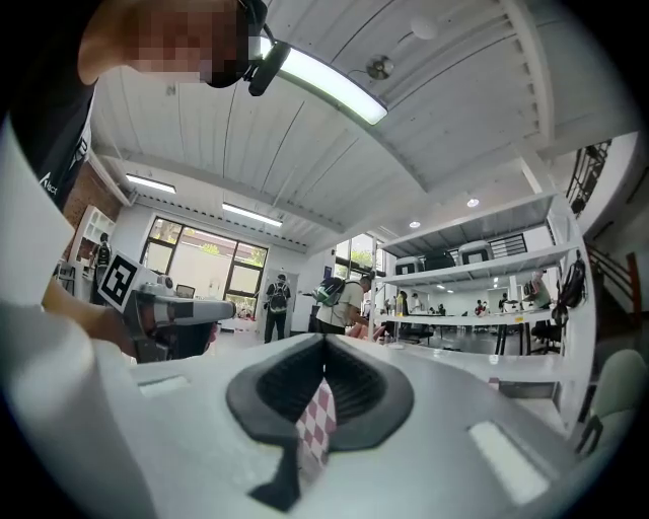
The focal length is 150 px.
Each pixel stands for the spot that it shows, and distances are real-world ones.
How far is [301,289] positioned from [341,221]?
106.83 inches

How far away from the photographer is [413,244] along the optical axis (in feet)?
5.740

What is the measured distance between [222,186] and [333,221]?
2419mm

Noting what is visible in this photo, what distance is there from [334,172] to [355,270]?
4.875 meters

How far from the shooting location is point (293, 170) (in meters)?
2.030

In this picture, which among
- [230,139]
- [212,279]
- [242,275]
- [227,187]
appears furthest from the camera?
[242,275]

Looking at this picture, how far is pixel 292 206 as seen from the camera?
3.025 meters

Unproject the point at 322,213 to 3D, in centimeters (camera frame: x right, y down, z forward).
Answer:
(-6.3, -98.2, 325.0)

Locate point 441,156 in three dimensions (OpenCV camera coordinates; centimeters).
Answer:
(157.0, -138.4, 154.9)

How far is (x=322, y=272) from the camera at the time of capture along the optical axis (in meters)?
5.556

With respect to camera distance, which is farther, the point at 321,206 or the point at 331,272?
the point at 331,272

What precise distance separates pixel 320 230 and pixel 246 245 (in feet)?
7.939

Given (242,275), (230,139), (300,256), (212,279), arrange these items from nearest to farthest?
(230,139) < (212,279) < (242,275) < (300,256)

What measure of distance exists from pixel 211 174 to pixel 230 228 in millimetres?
2061

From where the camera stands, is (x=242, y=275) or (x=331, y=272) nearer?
(x=242, y=275)

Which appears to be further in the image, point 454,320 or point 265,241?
point 265,241

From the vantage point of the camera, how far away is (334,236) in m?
3.947

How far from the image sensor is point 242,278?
4.325 metres

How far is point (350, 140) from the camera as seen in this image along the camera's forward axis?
5.323 feet

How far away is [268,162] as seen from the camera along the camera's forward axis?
2.046 meters

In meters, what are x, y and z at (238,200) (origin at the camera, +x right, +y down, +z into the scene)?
(-1.930, -1.293, 3.006)

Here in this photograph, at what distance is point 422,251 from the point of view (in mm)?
1908

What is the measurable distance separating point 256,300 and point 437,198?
5132 millimetres
